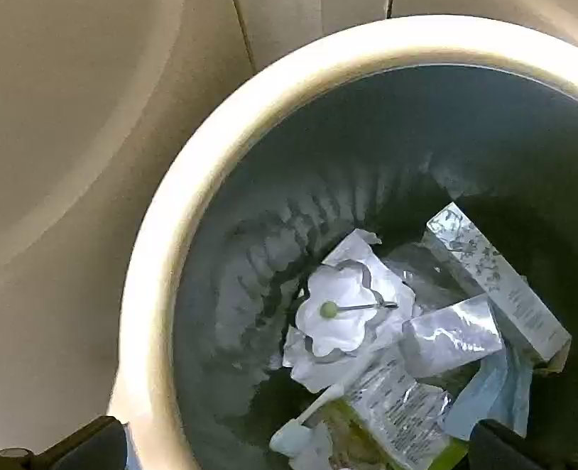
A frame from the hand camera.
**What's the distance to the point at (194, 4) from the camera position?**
~20 centimetres

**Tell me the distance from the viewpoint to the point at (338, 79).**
~22 centimetres

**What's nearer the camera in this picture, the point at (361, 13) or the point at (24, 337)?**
the point at (24, 337)

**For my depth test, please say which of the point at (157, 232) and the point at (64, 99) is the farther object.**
the point at (157, 232)

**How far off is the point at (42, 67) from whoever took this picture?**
~14 centimetres

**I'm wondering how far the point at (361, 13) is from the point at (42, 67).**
~20 centimetres

